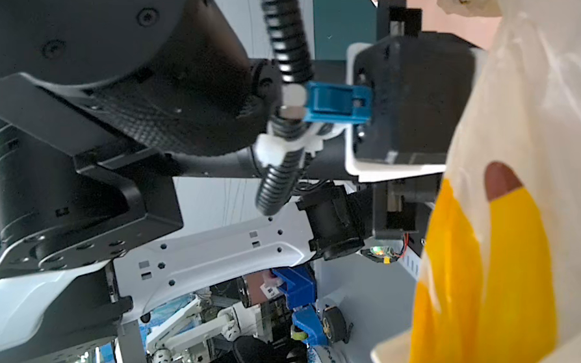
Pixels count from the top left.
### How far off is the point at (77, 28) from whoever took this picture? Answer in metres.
~0.147 metres

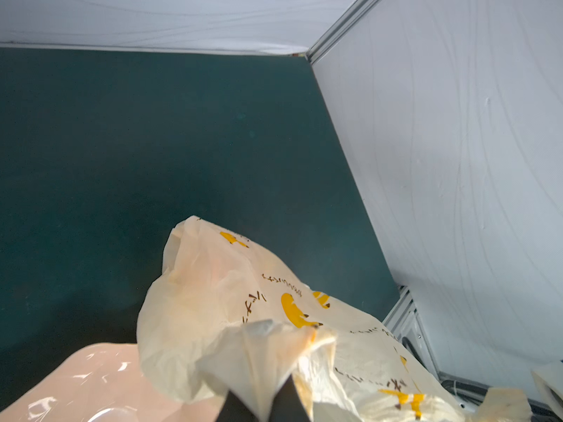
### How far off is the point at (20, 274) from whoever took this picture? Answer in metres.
~0.255 metres

